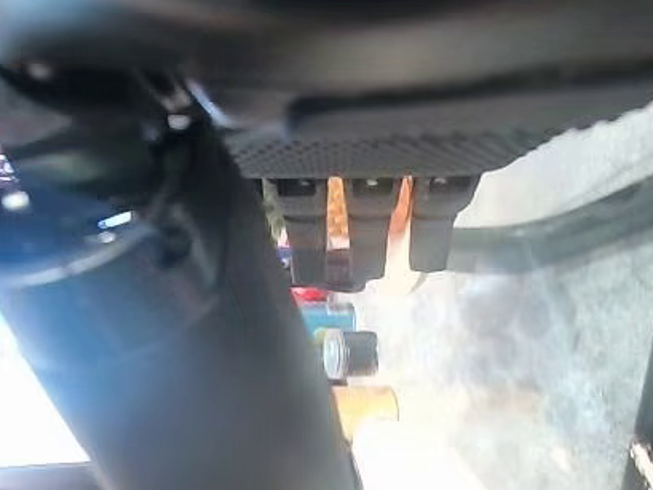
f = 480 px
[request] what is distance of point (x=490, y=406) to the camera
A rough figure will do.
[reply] 38 centimetres.
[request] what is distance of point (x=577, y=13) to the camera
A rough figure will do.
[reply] 5 centimetres.
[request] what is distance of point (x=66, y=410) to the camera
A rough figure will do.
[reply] 7 centimetres.
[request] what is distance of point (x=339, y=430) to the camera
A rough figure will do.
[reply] 10 centimetres.
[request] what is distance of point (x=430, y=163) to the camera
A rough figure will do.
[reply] 8 centimetres.
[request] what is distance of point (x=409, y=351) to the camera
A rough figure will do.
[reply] 53 centimetres.
